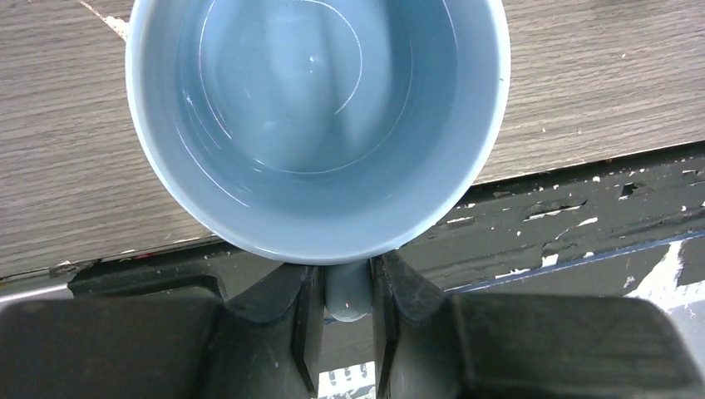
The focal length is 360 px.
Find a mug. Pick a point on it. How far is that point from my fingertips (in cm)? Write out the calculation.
Where the fingertips would meet: at (346, 244), depth ≈ 14.9 cm
Mug: at (317, 105), depth ≈ 15.8 cm
Ahead = object depth - fingertip depth = 15.8 - 14.9 = 0.9 cm
Right of the fingertips ≈ -1.3 cm
Down from the fingertips ≈ -6.0 cm
Straight-line distance = √(ahead² + right² + down²) = √(0.9² + (-1.3)² + (-6.0)²) = 6.2 cm
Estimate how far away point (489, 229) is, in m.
0.216
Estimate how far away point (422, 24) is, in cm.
12.8
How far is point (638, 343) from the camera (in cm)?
3.2
